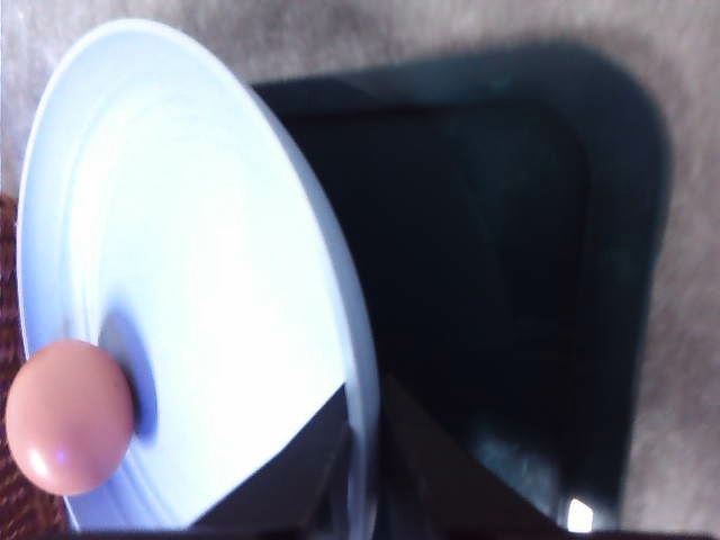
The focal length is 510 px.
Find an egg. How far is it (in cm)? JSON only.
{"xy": [69, 413], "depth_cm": 18.4}
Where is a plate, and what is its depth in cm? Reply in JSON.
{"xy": [181, 244], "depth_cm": 17.2}
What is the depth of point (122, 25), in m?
0.137
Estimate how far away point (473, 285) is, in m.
0.119
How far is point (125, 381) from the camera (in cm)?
20.8
